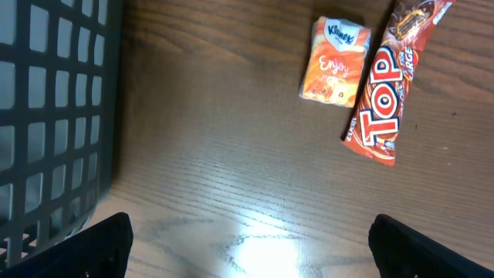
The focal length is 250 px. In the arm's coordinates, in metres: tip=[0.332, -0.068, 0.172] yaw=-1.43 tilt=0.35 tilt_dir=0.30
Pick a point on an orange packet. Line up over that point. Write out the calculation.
Orange packet: at (340, 37)
Going straight down, the gripper lands at: (258, 151)
Offset right in the picture ≈ 0.073 m
Offset up in the picture ≈ 0.111 m
Picture right, in the arm's axes = (cos(yaw), sin(yaw)) = (cos(-1.43), sin(-1.43)) = (0.140, -0.990)
Picture up, in the arm's axes = (-sin(yaw), cos(yaw)) = (0.990, 0.140)
Move = offset right × picture right + offset up × picture up = 0.073 × (0.140, -0.990) + 0.111 × (0.990, 0.140) = (0.120, -0.057) m
New position = tip + move = (0.332, -0.068) + (0.120, -0.057) = (0.452, -0.125) m
Distance to move = √(0.120² + (-0.057)²) = 0.133 m
Lined up already (within 0.02 m)? 0.133 ≥ 0.02, so no
